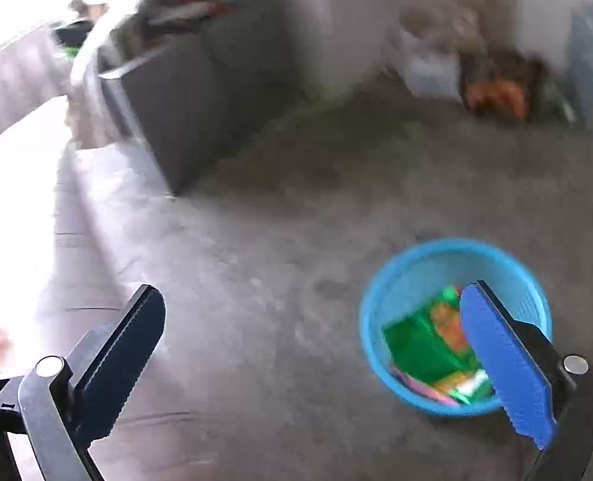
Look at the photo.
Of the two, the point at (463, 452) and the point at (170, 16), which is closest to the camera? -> the point at (463, 452)
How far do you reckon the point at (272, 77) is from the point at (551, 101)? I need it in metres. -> 0.965 m
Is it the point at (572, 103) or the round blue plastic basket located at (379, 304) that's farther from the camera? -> the point at (572, 103)
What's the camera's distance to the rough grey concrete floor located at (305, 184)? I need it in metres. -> 0.971 m
